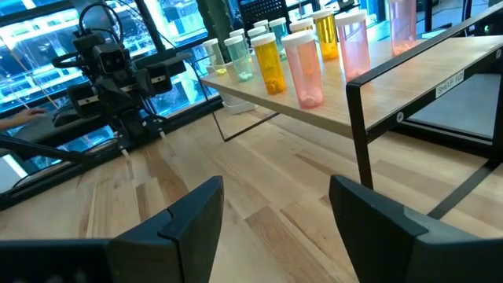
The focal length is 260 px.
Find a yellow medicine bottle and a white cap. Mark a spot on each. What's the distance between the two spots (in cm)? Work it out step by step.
Yellow medicine bottle: at (264, 42), depth: about 25.7 cm
White cap: at (346, 19), depth: about 21.2 cm
Gap across the image: about 6.8 cm
Depth gap = 25.7 - 21.2 = 4.5 cm
Distance = sqrt(gap across the image^2 + depth gap^2) = sqrt(6.8^2 + 4.5^2) = 8.2 cm
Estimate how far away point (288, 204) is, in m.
0.34
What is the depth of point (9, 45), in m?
2.66
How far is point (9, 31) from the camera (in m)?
2.64
